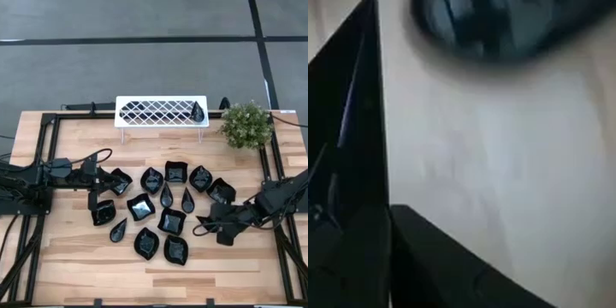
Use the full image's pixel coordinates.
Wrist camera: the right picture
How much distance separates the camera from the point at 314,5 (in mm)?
156

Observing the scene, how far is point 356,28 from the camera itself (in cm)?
12.3

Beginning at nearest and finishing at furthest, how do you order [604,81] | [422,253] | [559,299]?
[422,253] < [559,299] < [604,81]

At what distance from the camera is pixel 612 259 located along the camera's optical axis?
160mm

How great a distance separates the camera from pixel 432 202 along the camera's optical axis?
5.95 inches

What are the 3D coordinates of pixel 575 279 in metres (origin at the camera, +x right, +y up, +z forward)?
(0.031, -0.036, 0.156)

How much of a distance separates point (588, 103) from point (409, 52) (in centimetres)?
5.9

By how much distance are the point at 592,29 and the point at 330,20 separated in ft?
0.28

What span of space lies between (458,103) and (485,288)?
0.314ft

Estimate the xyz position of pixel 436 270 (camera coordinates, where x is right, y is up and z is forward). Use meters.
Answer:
(-0.004, -0.017, 0.075)

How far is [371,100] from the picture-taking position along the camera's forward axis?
0.12 m

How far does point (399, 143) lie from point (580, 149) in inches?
2.20

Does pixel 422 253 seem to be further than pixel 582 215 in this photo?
No

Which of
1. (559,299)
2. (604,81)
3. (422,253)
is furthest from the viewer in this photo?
(604,81)

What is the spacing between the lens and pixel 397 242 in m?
0.09

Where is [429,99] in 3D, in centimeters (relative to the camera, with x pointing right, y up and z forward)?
(-1.1, 1.7, 15.8)

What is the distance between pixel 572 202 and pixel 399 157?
0.176ft

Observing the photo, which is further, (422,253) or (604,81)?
(604,81)

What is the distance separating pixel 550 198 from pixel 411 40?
0.214 ft

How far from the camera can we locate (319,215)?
117mm

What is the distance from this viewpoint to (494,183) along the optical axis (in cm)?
15.7

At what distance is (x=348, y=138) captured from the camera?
120mm

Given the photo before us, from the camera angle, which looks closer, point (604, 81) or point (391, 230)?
point (391, 230)
